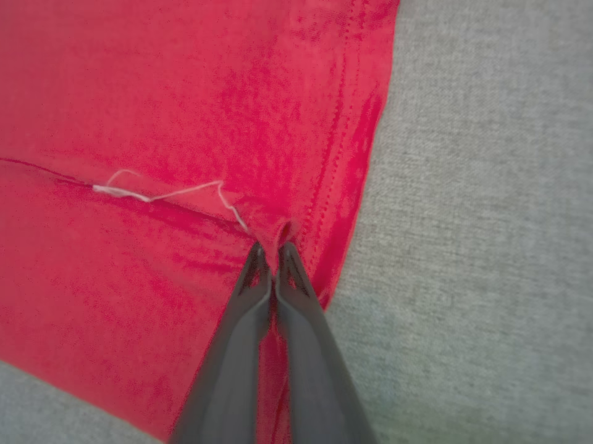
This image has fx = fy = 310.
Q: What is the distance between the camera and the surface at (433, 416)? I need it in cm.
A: 9.5 centimetres
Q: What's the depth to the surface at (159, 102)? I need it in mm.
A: 127 millimetres
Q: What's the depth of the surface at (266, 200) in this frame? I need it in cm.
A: 11.1 centimetres
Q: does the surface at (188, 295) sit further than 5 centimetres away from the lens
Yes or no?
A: Yes
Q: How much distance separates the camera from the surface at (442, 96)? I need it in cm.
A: 11.3 centimetres
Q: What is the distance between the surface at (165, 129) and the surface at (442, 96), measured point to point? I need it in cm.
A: 10.8 centimetres
